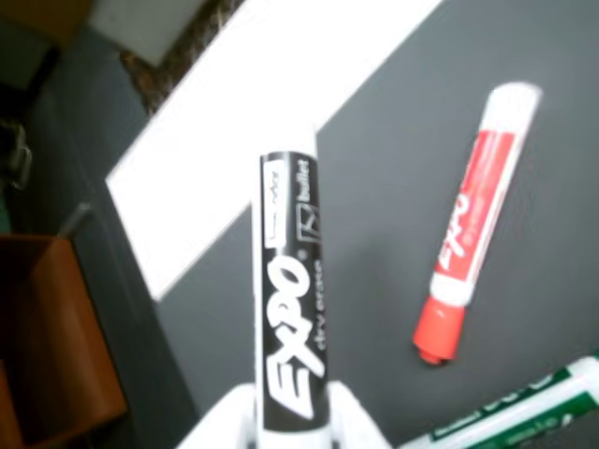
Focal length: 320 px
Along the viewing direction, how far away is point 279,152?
about 3.6 in
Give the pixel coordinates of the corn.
No corn in view, so I can't say.
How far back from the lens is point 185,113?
about 10.3 in
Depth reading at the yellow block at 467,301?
There isn't a yellow block in this view.
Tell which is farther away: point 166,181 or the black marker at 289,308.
point 166,181
